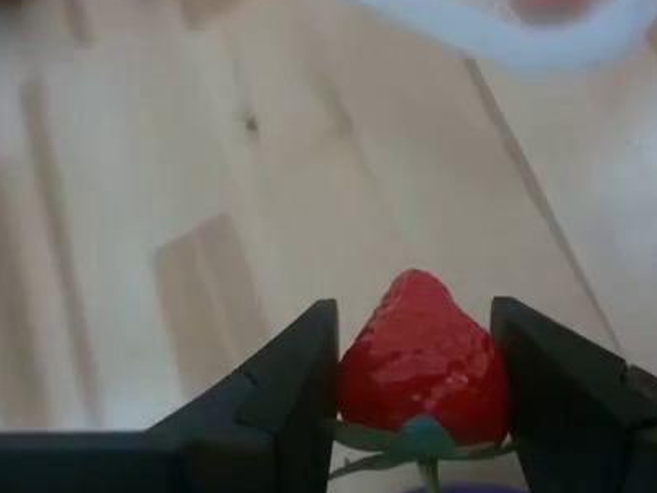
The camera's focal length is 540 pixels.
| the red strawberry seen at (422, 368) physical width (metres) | 0.025 |
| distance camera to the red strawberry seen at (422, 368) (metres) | 0.084 |
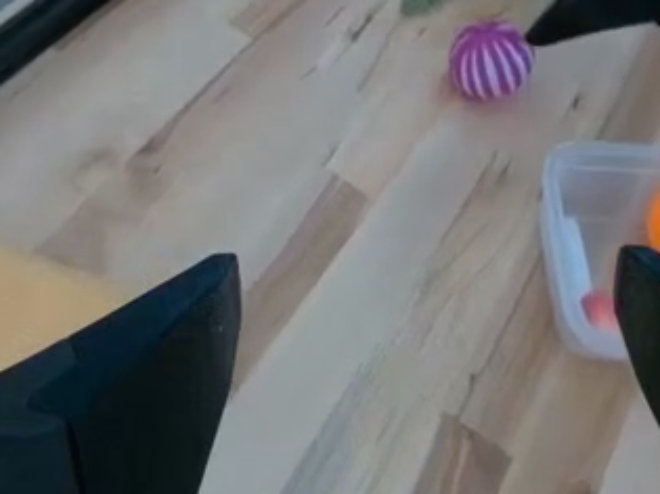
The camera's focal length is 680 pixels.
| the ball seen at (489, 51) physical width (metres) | 0.053 |
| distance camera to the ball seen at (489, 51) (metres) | 0.425 |
